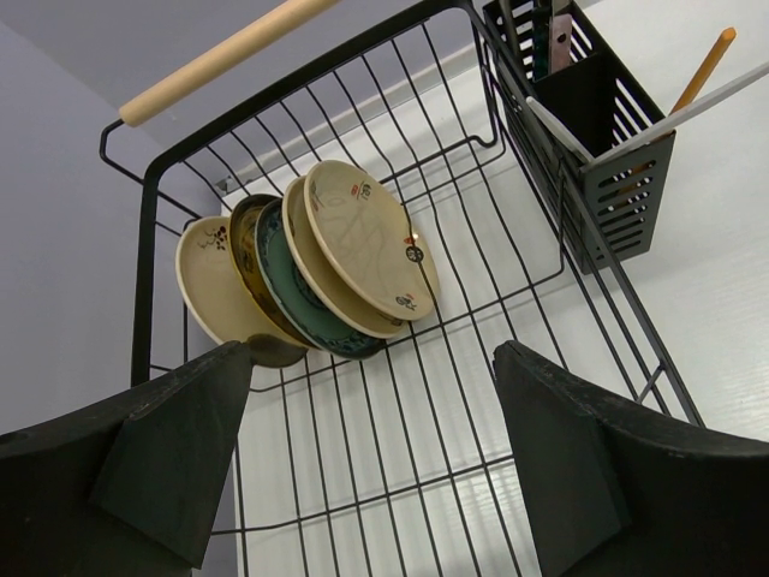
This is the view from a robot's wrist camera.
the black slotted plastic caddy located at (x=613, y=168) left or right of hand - Right.
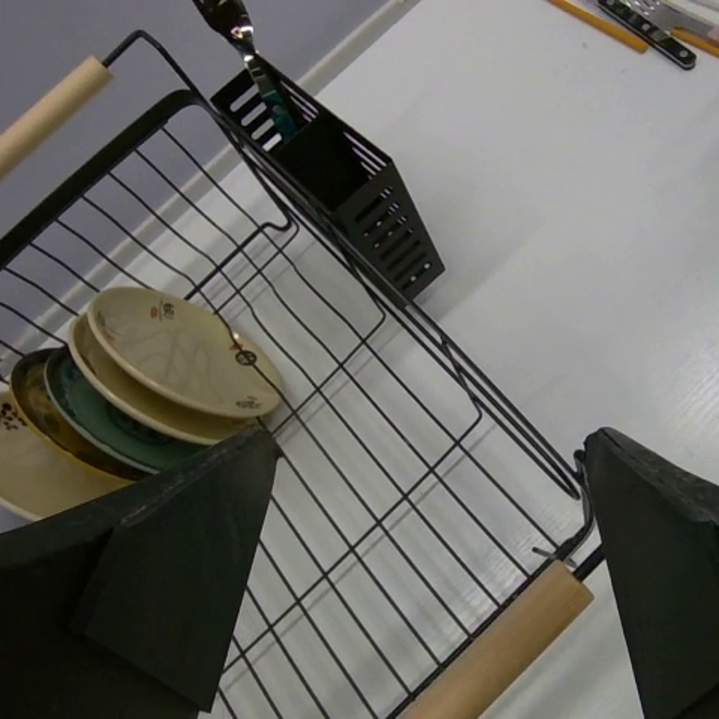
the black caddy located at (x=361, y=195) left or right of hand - Left.
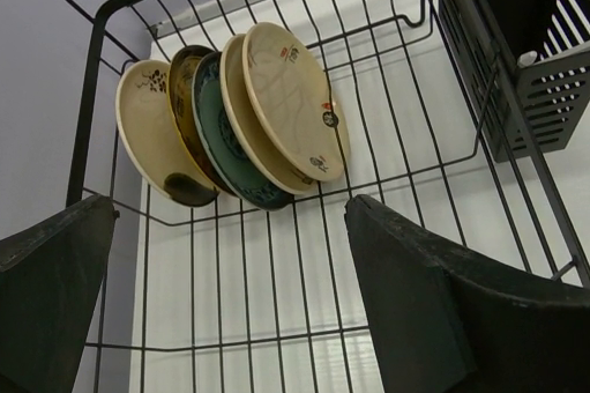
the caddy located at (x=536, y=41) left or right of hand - Right.
